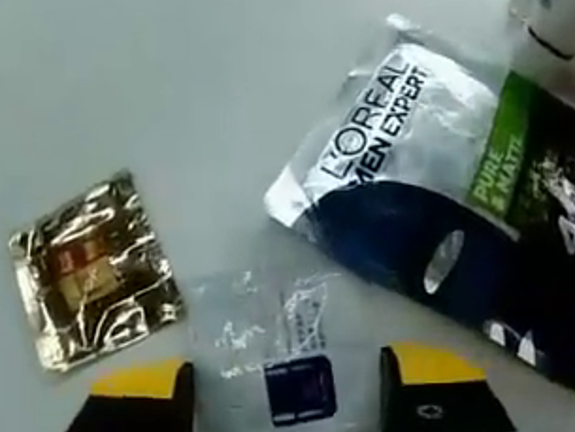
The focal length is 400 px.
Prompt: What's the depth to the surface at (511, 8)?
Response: Around 6.9 inches.

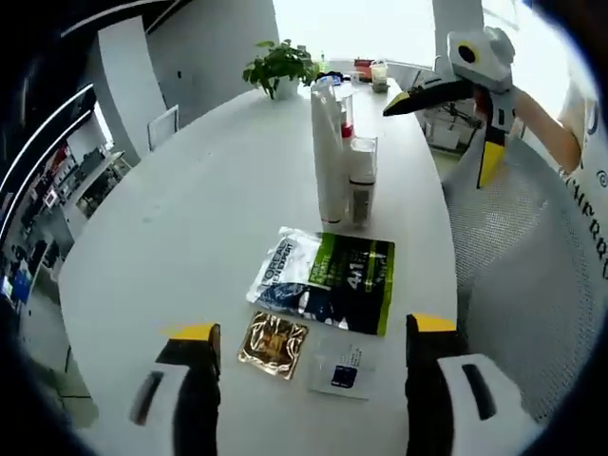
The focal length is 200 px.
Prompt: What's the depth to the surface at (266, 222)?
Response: Around 11.8 inches.

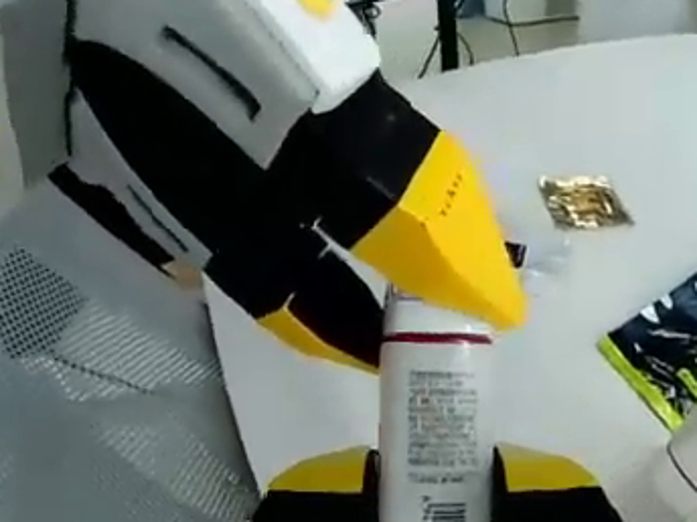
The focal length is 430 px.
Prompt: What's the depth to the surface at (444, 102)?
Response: Around 18.3 inches.

